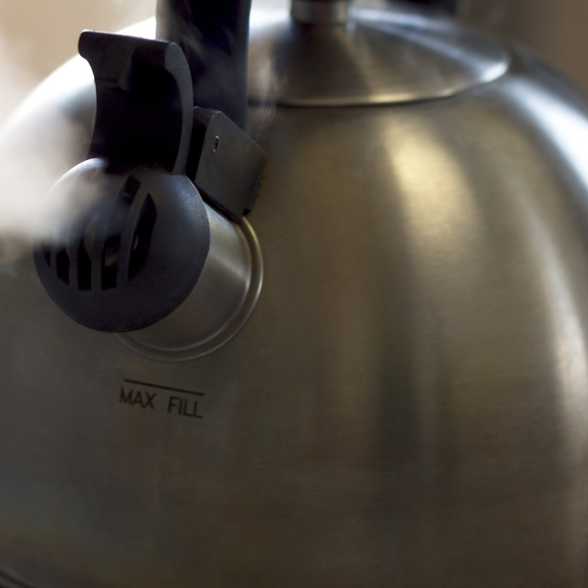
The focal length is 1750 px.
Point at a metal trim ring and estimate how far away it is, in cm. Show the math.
Location: (220, 330)
Endpoints: (152, 359), (261, 269)
Apparent size = √((261 − 152)² + (359 − 269)²) = 141 px
True size ≈ 3.4 cm
Distance = focal length × true size / apparent size = 1750 × 3.4 / 141 = 42.2 cm
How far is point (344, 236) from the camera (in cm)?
41.1
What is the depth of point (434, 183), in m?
0.42
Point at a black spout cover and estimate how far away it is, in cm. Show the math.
Location: (120, 246)
Endpoints: (41, 280), (204, 208)
Apparent size = √((204 − 41)² + (280 − 208)²) = 178 px
True size ≈ 3.8 cm
Distance = focal length × true size / apparent size = 1750 × 3.8 / 178 = 37.4 cm
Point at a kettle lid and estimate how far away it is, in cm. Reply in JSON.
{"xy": [341, 32], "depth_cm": 45.6}
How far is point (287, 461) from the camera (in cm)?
40.6
